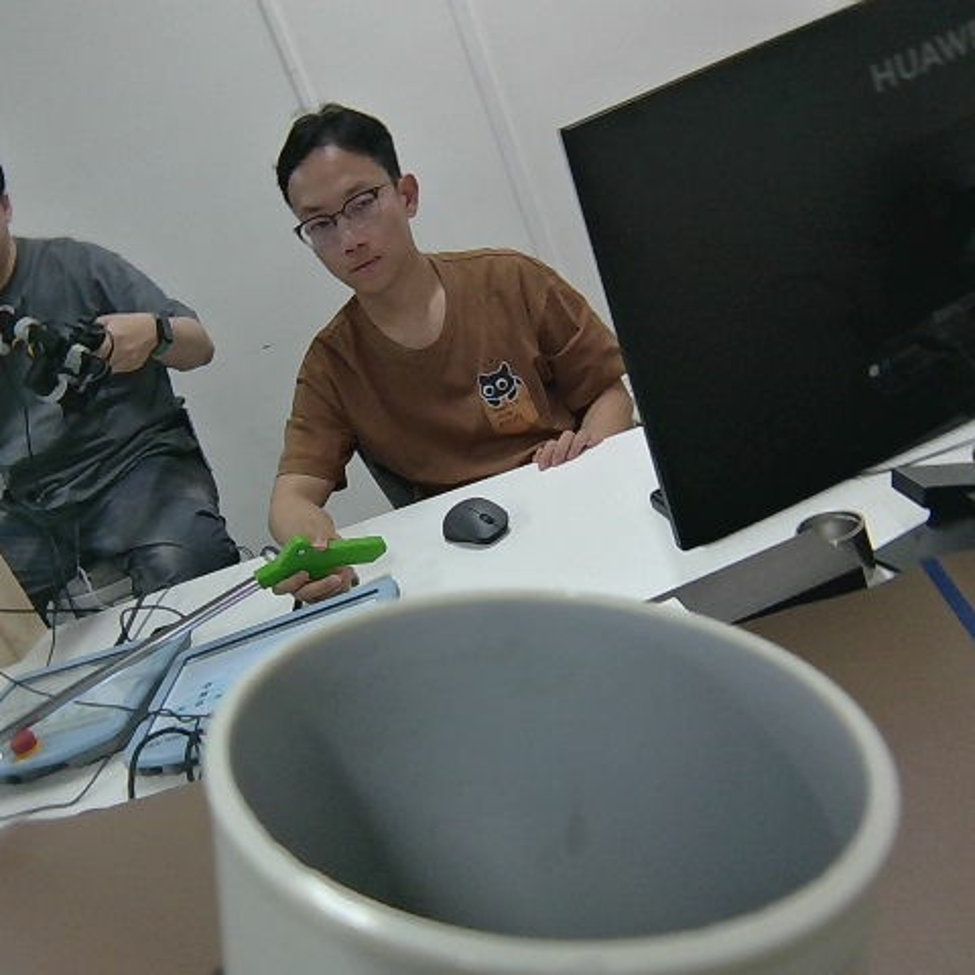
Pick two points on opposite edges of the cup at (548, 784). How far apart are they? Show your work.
Actual size ≈ 7.9 cm
Edges: (206, 784), (896, 784)
Size in the image = 896 − 206 = 690 px
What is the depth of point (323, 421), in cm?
152.0
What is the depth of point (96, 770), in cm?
104.1
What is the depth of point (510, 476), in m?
1.35
